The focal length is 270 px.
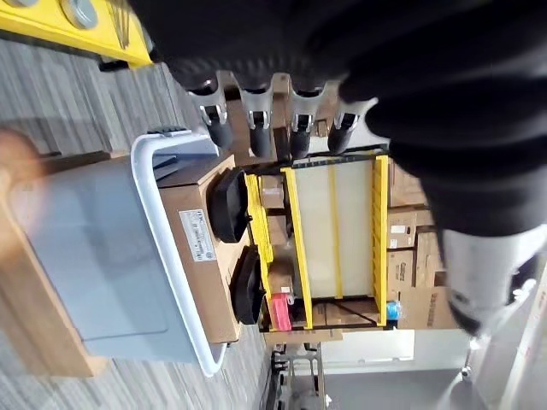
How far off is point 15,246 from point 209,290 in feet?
1.213

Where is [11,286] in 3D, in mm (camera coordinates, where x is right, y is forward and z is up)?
(-543, 540, -133)

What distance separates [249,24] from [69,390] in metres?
0.983

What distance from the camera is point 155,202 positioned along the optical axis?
432 mm

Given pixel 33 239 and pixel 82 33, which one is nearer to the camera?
pixel 33 239

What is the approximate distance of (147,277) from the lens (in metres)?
0.503

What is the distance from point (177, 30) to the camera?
0.085 meters

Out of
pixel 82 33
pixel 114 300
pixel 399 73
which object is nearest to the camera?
pixel 399 73

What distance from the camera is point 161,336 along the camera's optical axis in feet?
1.839

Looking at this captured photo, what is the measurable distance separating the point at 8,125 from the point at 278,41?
2.806ft

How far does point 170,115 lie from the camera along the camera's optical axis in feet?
4.631

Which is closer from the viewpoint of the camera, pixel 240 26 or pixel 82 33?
pixel 240 26

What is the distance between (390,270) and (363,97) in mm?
2484

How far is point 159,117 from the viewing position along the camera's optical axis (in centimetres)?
130.3

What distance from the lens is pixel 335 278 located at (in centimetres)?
282.2

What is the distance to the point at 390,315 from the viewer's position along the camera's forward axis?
250.8 centimetres

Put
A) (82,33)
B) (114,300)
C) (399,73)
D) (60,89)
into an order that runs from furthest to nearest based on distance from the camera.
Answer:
(60,89)
(82,33)
(114,300)
(399,73)

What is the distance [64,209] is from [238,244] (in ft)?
1.193

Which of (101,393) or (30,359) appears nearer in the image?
(30,359)

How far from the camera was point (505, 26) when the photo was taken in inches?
2.58

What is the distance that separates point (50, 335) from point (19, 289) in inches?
4.78

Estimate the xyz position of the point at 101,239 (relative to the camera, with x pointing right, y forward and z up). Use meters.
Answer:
(-0.322, 0.487, -0.033)

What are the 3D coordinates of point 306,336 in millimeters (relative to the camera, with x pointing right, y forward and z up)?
(292, 2818, -1211)
